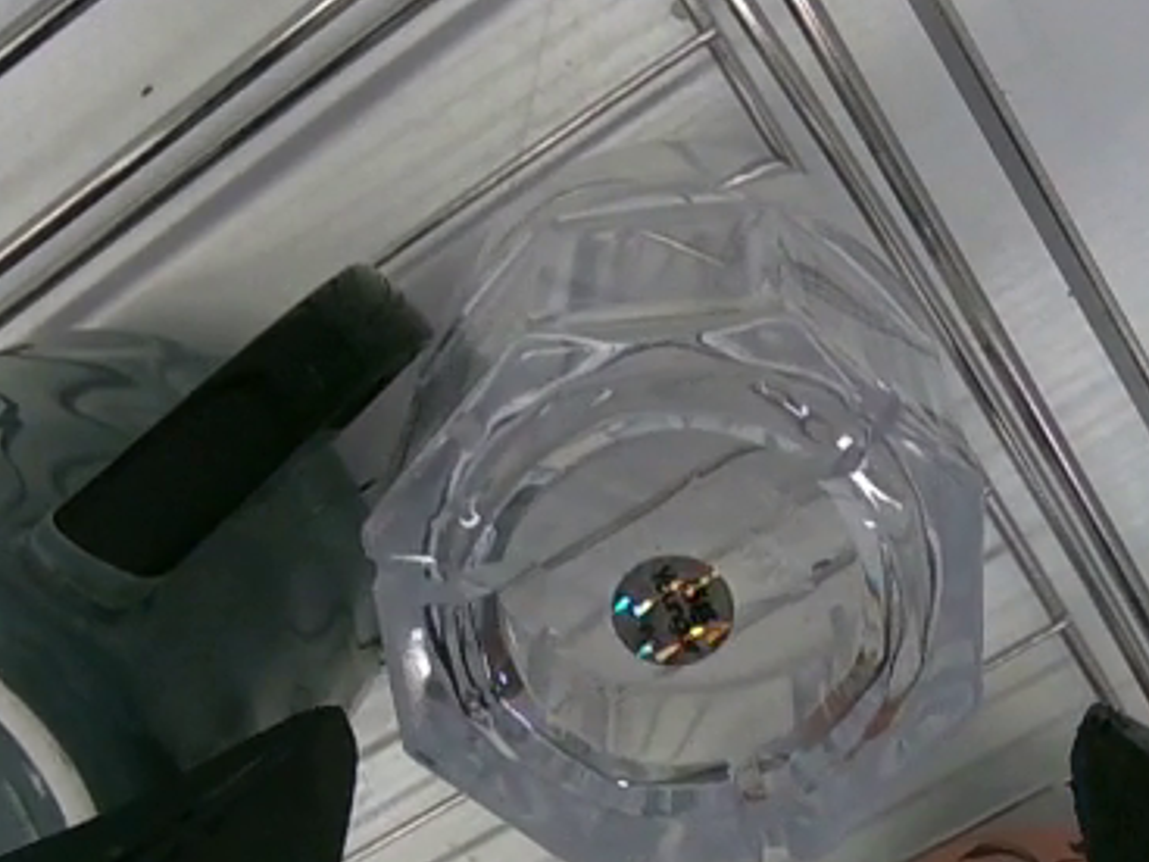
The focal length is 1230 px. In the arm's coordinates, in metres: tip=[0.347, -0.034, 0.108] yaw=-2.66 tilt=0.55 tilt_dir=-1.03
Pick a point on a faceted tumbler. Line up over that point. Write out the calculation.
Faceted tumbler: at (685, 604)
Going straight down, the gripper lands at: (703, 707)
Offset right in the image ≈ -0.001 m
Offset up in the image ≈ 0.019 m
Image right, in the arm's axes = (cos(yaw), sin(yaw)) = (cos(-2.66), sin(-2.66)) = (-0.886, -0.463)
Image up, in the arm's axes = (-sin(yaw), cos(yaw)) = (0.463, -0.886)
Move = offset right · image right + offset up · image up = -0.001 · (-0.886, -0.463) + 0.019 · (0.463, -0.886) = (0.010, -0.016) m
New position = tip + move = (0.347, -0.034) + (0.010, -0.016) = (0.357, -0.050) m
Length of the move = √(0.010² + (-0.016)²) = 0.019 m
Lined up to begin with (within 0.02 m)? 0.019 < 0.02, so yes
